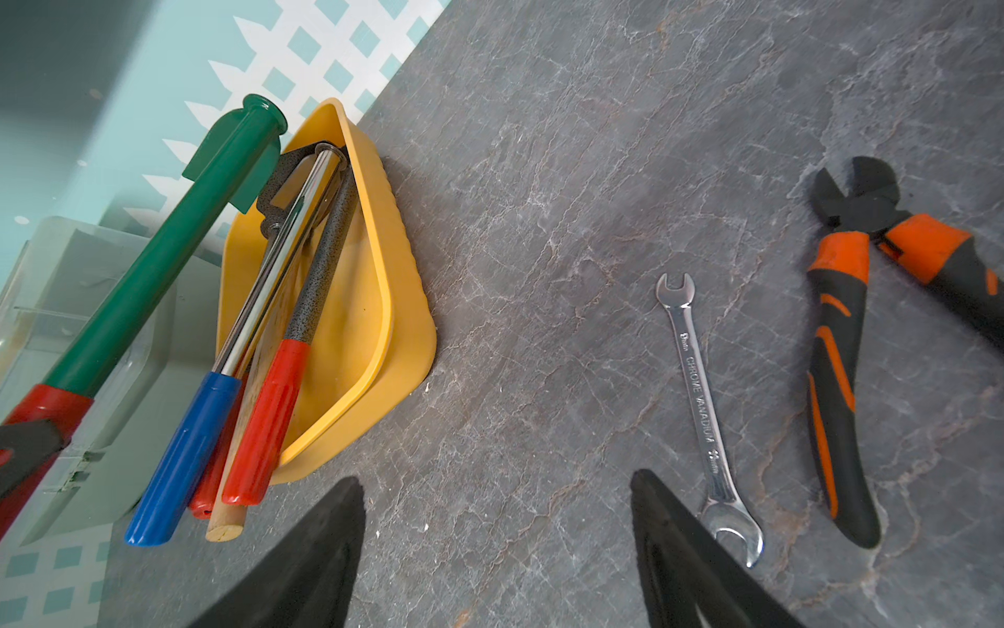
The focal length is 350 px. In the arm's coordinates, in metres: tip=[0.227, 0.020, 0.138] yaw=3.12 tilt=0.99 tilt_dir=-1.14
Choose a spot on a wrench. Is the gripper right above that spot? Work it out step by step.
Wrench: at (727, 515)
Spot straight below the gripper: (628, 481)
Gap right in the picture ~ 0.045 m
Gap up in the picture ~ -0.012 m
Picture right, in the arm's axes = (cos(yaw), sin(yaw)) = (cos(3.12), sin(3.12)) = (-1.000, 0.022)
Picture up, in the arm's axes = (-sin(yaw), cos(yaw)) = (-0.022, -1.000)
Move = gap right * picture right + gap up * picture up = 0.045 * (-1.000, 0.022) + (-0.012) * (-0.022, -1.000) = (-0.045, 0.013) m
Target = tip + move = (0.227, 0.020) + (-0.045, 0.013) = (0.182, 0.033) m
Length of the move = sqrt((-0.045)**2 + 0.013**2) = 0.047 m
Lined up (within 0.02 m)? 0.047 >= 0.02, so no
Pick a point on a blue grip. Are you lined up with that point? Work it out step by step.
Blue grip: at (186, 456)
Spot straight below the gripper: (628, 481)
Gap right in the picture ~ -0.282 m
Gap up in the picture ~ 0.010 m
Picture right, in the arm's axes = (cos(yaw), sin(yaw)) = (cos(3.12), sin(3.12)) = (-1.000, 0.022)
Picture up, in the arm's axes = (-sin(yaw), cos(yaw)) = (-0.022, -1.000)
Move = gap right * picture right + gap up * picture up = -0.282 * (-1.000, 0.022) + 0.010 * (-0.022, -1.000) = (0.282, -0.016) m
Target = tip + move = (0.227, 0.020) + (0.282, -0.016) = (0.509, 0.004) m
Length of the move = sqrt(0.282**2 + (-0.016)**2) = 0.282 m
Lined up (within 0.02 m)? 0.282 >= 0.02, so no
